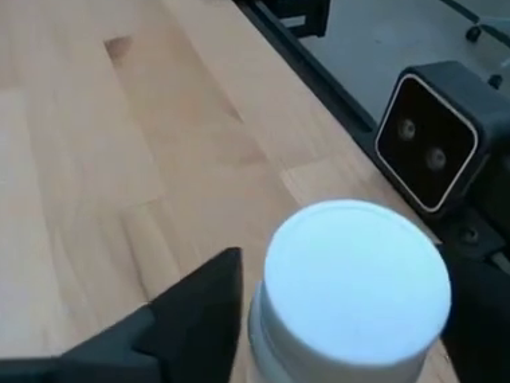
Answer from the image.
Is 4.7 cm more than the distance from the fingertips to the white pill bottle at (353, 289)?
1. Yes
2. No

1

